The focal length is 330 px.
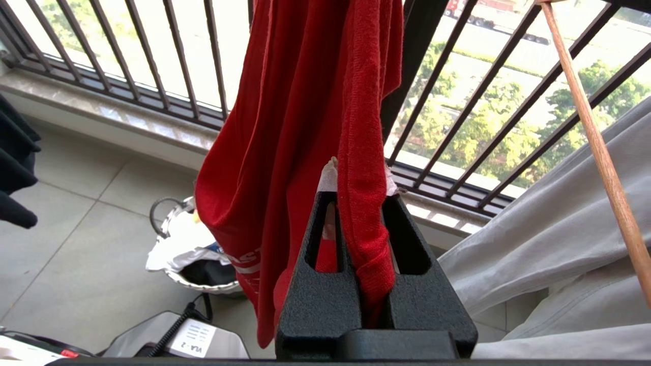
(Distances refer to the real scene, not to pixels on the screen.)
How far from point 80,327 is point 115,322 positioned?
0.11 m

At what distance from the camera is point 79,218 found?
1405 millimetres

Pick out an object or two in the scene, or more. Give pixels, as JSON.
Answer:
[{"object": "garment", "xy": [305, 101]}]

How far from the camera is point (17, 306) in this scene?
3.869ft

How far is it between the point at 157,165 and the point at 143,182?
4.45 inches

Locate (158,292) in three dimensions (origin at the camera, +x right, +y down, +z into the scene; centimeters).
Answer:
(-64.5, 42.7, 125.9)

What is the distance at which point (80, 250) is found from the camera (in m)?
1.32

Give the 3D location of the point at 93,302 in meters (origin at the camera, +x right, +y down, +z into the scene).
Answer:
(-0.870, 0.451, 1.216)

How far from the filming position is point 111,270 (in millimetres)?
1291

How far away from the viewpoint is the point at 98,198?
1.48 metres

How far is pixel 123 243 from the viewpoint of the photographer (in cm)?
136.5

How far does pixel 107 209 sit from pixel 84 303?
1.367 ft

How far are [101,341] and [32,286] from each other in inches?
14.43

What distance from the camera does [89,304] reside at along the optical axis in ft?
3.96

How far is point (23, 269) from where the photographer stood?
125.8 centimetres
